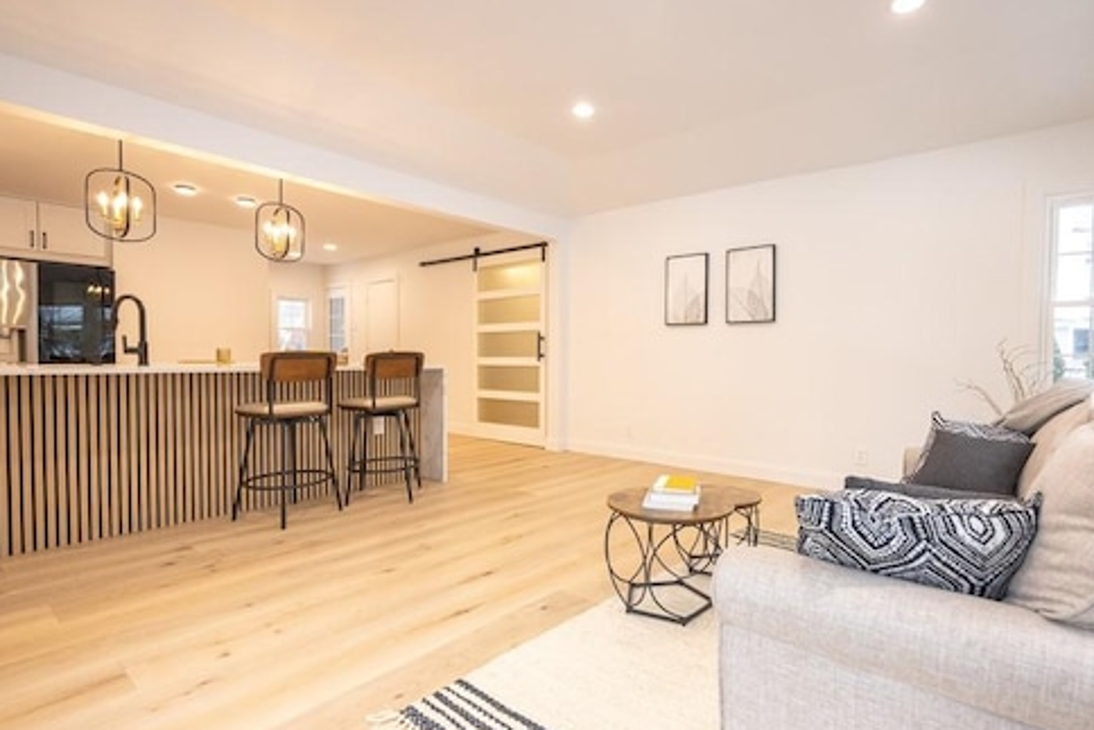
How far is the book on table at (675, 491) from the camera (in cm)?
220.9
